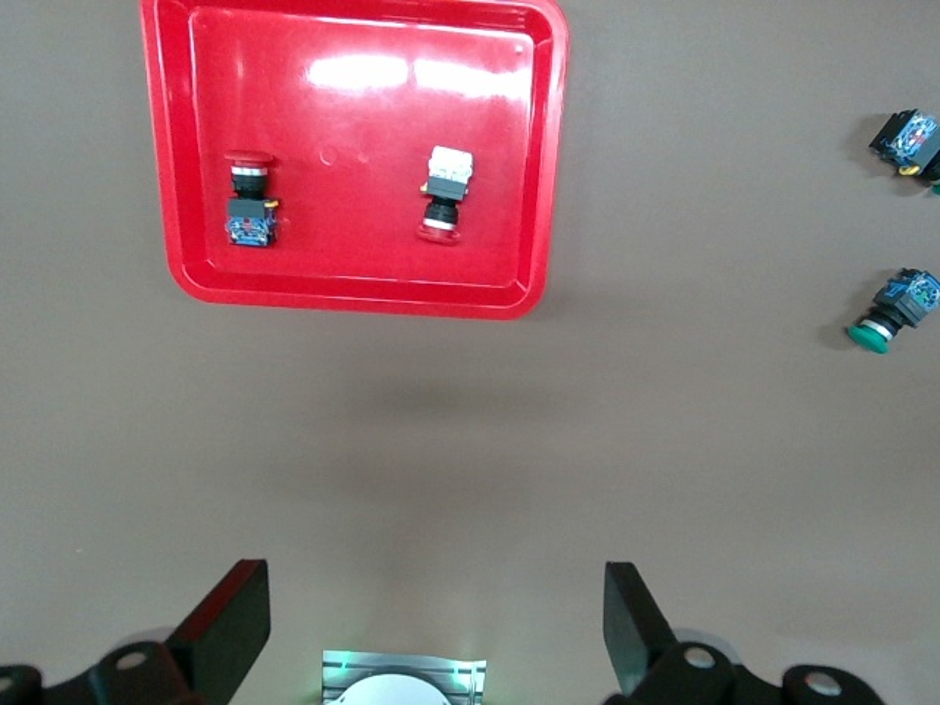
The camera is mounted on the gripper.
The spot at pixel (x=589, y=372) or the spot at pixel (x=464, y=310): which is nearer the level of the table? It's the spot at pixel (x=589, y=372).
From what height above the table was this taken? The camera is at 529 millimeters.
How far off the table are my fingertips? The tips are 393 millimeters up.
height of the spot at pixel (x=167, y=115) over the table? Its height is 28 millimeters.
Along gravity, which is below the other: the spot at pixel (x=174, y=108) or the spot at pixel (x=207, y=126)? The spot at pixel (x=207, y=126) is lower.
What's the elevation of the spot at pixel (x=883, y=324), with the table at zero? It's 21 millimeters up.
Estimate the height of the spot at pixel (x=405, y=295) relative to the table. It's 17 millimeters up.
